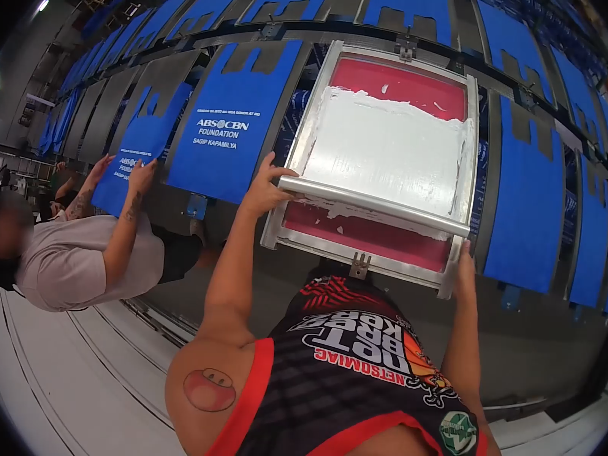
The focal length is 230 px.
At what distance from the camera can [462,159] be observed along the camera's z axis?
0.487 m

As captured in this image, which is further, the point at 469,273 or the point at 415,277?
the point at 415,277

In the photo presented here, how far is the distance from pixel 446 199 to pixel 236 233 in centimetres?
49.5

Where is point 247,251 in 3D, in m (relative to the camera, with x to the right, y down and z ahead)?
(-0.108, 0.045, 0.438)

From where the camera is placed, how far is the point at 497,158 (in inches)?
19.04

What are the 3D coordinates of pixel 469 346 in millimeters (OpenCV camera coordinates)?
(321, 232, 326)

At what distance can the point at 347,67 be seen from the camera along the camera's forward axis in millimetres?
575

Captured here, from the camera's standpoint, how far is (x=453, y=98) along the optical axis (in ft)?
1.674

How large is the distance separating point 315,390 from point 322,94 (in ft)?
2.097

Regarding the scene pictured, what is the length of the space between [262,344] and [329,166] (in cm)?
46.5

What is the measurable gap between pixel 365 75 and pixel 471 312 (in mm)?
674

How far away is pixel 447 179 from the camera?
0.505 metres

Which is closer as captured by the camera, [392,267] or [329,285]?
[392,267]

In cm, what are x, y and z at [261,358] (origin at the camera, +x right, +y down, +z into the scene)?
(-4.0, 12.0, 18.9)

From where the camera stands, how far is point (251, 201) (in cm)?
44.5

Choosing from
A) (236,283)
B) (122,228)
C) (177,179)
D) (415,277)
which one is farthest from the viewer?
(177,179)

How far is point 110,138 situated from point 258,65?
0.874m

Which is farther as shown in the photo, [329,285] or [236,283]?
[329,285]

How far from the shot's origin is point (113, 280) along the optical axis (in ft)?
1.604

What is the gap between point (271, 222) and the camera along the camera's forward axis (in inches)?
21.96

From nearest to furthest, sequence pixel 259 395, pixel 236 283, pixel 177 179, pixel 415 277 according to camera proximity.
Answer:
pixel 259 395 → pixel 236 283 → pixel 415 277 → pixel 177 179

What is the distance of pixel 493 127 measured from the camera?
48.6 centimetres

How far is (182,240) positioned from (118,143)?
634 mm
